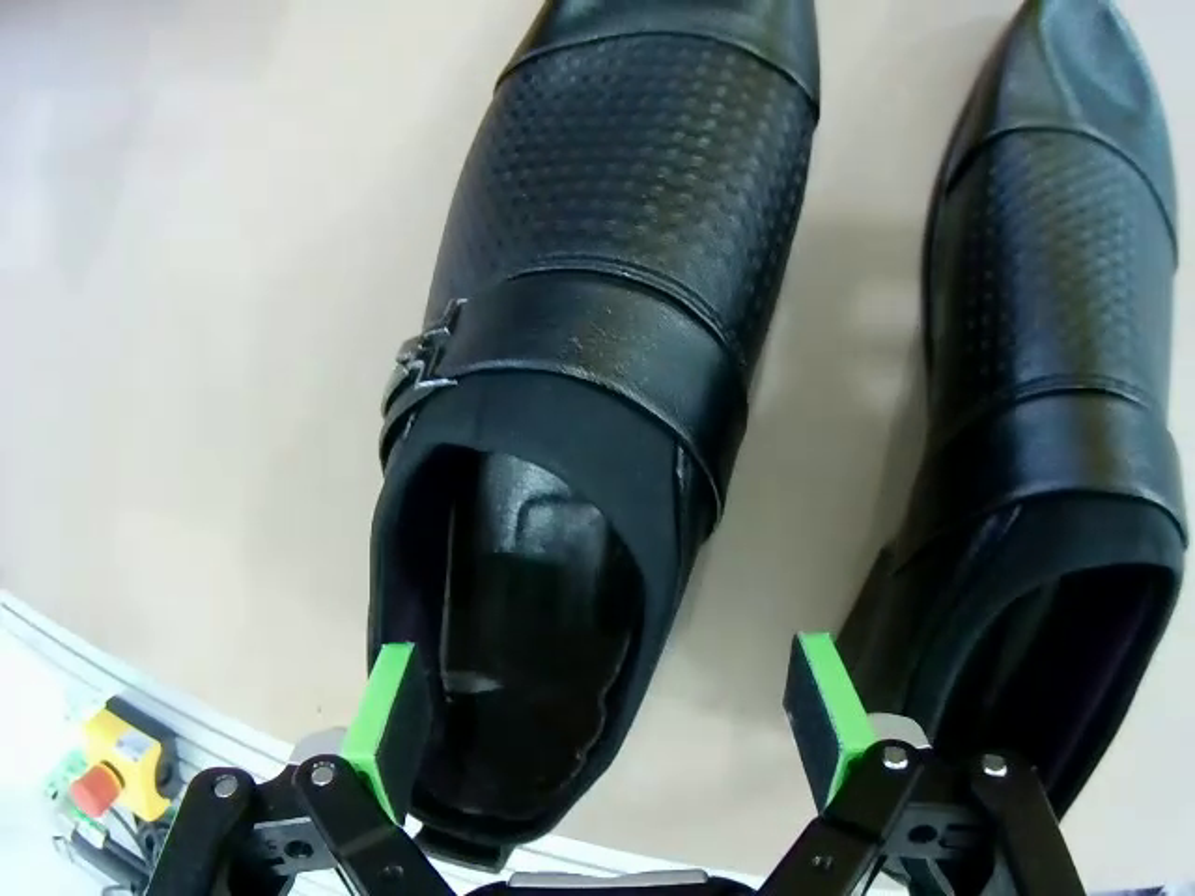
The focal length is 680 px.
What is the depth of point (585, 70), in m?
0.15
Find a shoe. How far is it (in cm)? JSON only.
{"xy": [566, 402], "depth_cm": 11.6}
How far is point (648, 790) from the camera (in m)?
0.25
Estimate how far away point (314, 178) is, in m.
0.20
